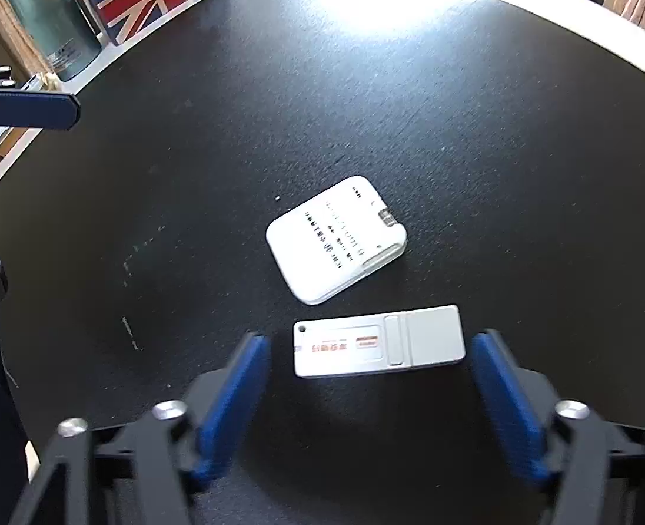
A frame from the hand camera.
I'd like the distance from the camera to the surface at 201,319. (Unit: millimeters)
145 millimeters
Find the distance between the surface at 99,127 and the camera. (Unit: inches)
9.1 inches
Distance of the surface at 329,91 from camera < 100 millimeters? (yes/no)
no
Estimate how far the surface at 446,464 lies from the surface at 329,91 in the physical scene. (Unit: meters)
0.188 meters
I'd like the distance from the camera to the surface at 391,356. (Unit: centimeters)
11.4 centimeters
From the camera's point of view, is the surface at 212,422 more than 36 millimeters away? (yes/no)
yes
